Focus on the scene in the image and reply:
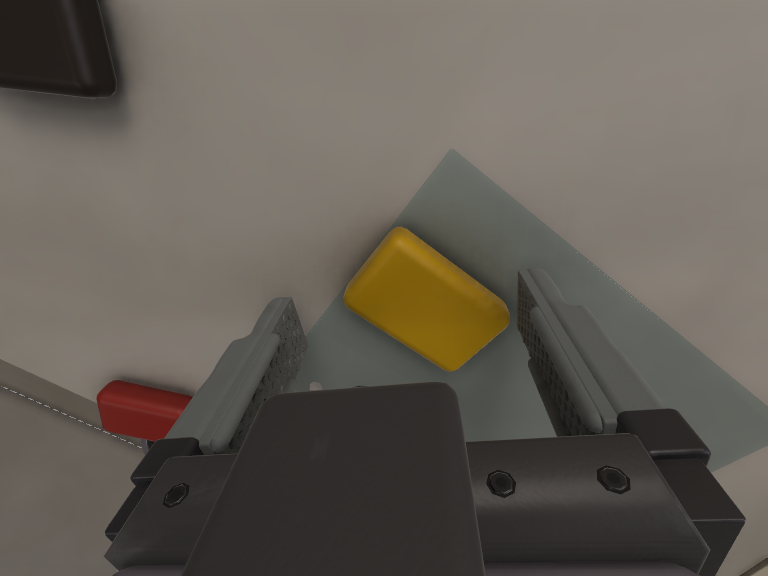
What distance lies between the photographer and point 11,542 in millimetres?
1097

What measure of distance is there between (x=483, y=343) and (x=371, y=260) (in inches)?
2.60

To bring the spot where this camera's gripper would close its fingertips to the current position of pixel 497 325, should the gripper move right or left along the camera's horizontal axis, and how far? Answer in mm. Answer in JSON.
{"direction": "right", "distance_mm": 43}

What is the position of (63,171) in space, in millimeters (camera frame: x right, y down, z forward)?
(-145, -53, 163)

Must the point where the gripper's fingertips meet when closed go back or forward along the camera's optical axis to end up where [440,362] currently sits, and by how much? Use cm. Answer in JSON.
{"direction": "forward", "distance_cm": 1.9}

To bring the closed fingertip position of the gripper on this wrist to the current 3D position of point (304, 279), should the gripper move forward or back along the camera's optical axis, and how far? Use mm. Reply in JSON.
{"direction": "forward", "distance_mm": 24}

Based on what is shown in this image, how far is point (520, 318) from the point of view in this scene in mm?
146

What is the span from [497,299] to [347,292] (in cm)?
7.0

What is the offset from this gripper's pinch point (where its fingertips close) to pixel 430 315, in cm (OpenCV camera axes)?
(1.2, 0.2, 0.6)

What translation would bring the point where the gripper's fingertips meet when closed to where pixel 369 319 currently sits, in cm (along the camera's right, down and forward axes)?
(-1.6, 0.5, 1.0)

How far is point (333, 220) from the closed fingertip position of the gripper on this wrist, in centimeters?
5.3

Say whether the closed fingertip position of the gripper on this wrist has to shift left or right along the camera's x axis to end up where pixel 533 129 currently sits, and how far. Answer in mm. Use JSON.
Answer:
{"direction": "right", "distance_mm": 50}

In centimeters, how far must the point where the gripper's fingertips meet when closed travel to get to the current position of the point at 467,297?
2.8

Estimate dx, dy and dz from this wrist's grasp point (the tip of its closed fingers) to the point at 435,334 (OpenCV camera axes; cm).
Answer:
(1.5, 1.2, 1.1)

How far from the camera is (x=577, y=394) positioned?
88 mm

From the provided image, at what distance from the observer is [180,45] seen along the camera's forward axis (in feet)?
0.445

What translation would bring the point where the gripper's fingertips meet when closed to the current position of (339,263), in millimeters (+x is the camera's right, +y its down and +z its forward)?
(-31, -22, 18)

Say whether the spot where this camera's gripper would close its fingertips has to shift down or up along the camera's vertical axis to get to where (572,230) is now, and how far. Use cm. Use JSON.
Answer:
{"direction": "up", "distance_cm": 3.6}

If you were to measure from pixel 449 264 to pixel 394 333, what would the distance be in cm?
4.1

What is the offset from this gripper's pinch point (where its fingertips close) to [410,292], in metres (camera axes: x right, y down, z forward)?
(0.003, -0.008, 0.001)
